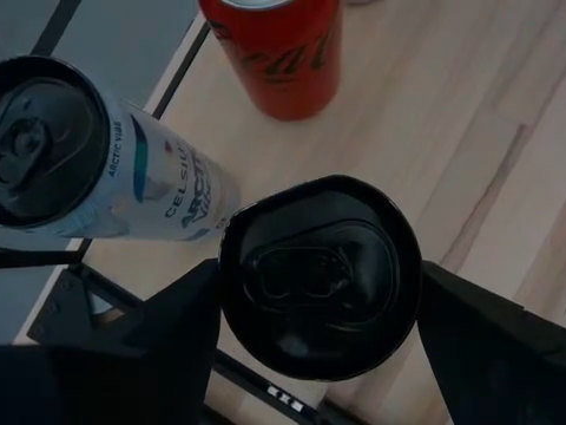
> If a robot misplaced the black lid seen at x=26, y=148 onto the red Coca-Cola can seen at x=278, y=34's location, which direction in the image fixes it, right or left?
Options: right | left
left
> Would a rule saying the gripper must be to the right of the black lid seen at x=26, y=148, in the camera's view, be satisfied?
Options: no | yes
yes
> If the red Coca-Cola can seen at x=278, y=34 and the black-topped can seen at x=68, y=167 swapped places, on which side of the red Coca-Cola can seen at x=278, y=34 would the black-topped can seen at x=68, y=167 then be in the image, left or right?
Options: right | left
right
> In a y-up frame laid over the photo, is the y component of the offset vector from the red Coca-Cola can seen at x=278, y=34 toward the black-topped can seen at x=68, y=167 negative or positive?
Options: negative | positive
negative
